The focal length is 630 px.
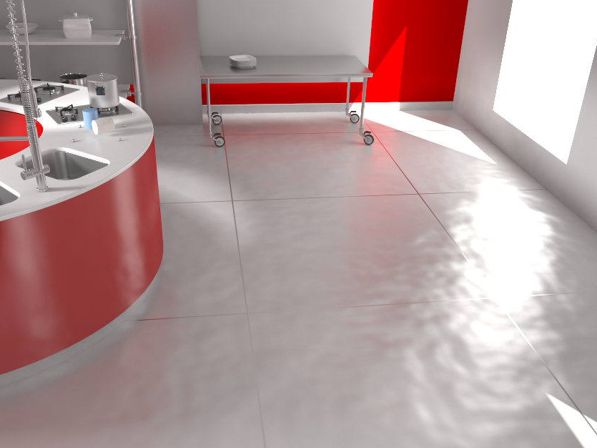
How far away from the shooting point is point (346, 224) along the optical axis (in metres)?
4.62

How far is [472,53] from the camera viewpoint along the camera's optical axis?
21.7ft

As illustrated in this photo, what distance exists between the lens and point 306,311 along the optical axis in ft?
11.9

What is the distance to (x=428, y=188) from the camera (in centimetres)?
524

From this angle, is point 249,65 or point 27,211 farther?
point 249,65

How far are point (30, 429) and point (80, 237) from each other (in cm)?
88

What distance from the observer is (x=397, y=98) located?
7068 mm

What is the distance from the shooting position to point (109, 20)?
598cm

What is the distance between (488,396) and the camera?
305 centimetres

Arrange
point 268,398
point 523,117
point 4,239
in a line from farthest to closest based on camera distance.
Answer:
point 523,117
point 268,398
point 4,239

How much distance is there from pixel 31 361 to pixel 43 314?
0.81 feet

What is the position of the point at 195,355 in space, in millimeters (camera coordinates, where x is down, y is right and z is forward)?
(678, -532, 3259)

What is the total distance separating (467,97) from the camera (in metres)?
6.80

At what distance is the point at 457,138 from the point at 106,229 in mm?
4177

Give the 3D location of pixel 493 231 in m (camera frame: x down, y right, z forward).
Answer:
(0.06, 1.41, 4.59)

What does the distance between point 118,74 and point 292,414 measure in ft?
14.4

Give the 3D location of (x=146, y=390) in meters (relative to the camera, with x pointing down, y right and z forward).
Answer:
(0.80, -0.73, 3.02)

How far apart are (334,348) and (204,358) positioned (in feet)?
2.23

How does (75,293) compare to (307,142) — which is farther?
(307,142)

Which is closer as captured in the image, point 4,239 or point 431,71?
point 4,239

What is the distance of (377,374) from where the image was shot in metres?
3.17

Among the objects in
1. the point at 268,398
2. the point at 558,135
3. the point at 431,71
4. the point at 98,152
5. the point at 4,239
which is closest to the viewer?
the point at 4,239

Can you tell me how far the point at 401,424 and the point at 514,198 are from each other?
281 cm
